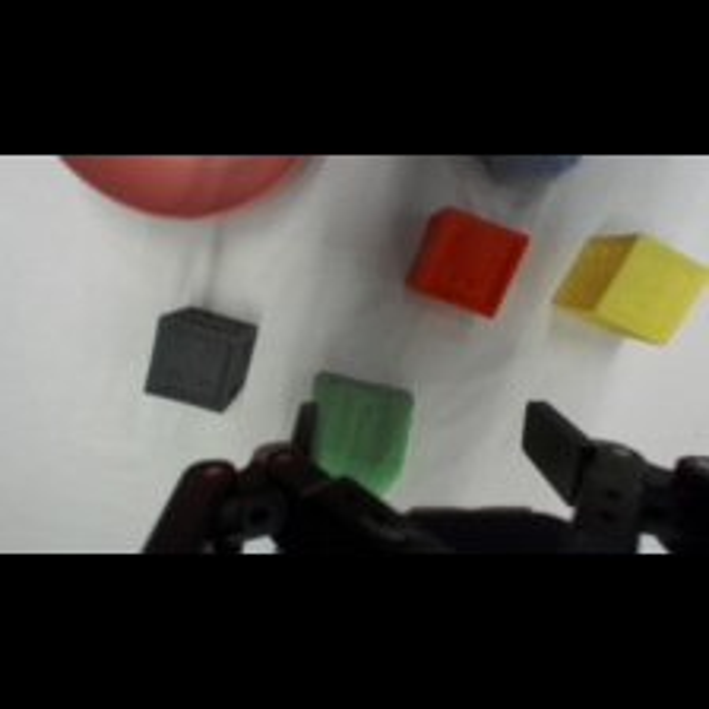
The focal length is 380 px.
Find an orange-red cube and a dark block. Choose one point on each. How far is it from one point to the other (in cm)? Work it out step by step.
Orange-red cube: pixel (470, 261), depth ~ 24.4 cm
Dark block: pixel (200, 359), depth ~ 25.7 cm
Difference in the image plane ~ 18.8 cm
Depth difference = 25.7 - 24.4 = 1.3 cm
Straight-line distance = sqrt(difference in the image plane**2 + depth difference**2) = sqrt(18.8**2 + 1.3**2) = 18.8 cm
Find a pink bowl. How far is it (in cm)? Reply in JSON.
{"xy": [159, 185], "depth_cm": 25.9}
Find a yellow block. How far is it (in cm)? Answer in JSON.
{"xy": [631, 286], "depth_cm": 24.7}
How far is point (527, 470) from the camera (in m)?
0.334
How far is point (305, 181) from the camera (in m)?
0.277
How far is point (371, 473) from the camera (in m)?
0.279
